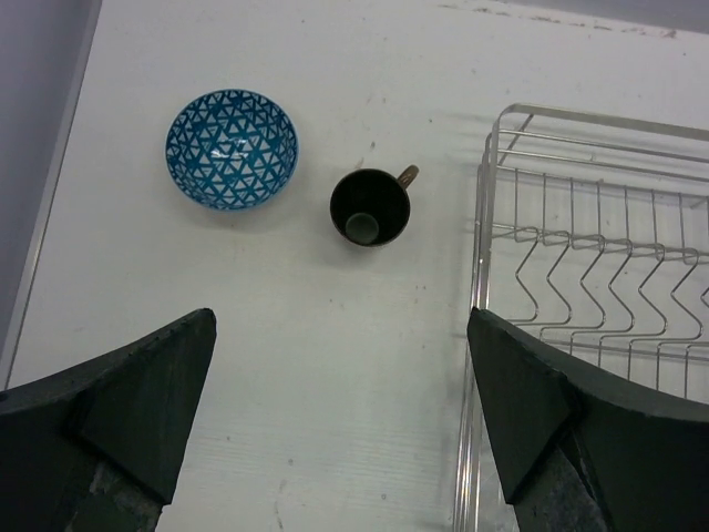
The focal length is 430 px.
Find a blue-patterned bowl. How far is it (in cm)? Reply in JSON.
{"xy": [233, 141], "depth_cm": 43.1}
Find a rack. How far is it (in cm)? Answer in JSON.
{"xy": [592, 210], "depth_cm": 46.3}
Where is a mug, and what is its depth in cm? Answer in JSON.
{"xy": [370, 205], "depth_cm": 41.9}
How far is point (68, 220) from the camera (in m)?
0.42
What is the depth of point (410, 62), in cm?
47.6
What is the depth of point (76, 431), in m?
0.08
